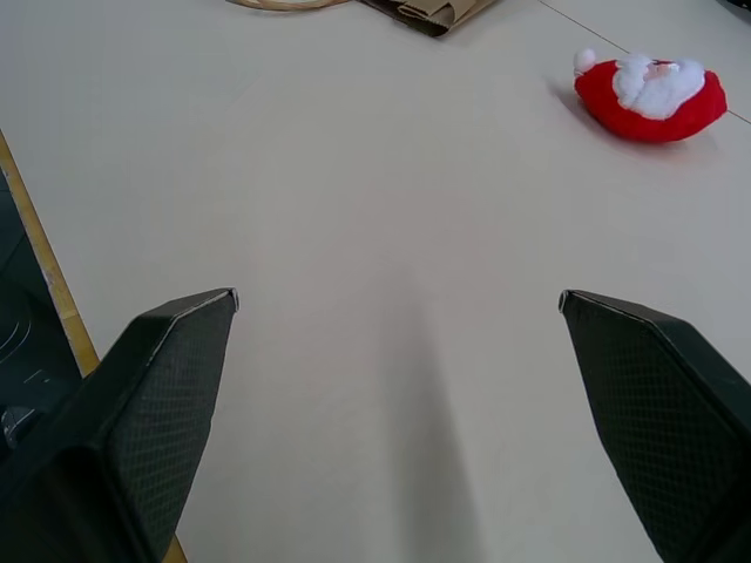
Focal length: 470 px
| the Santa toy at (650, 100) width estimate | 4.1 centimeters. |
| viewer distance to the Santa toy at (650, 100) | 23.8 centimeters. |
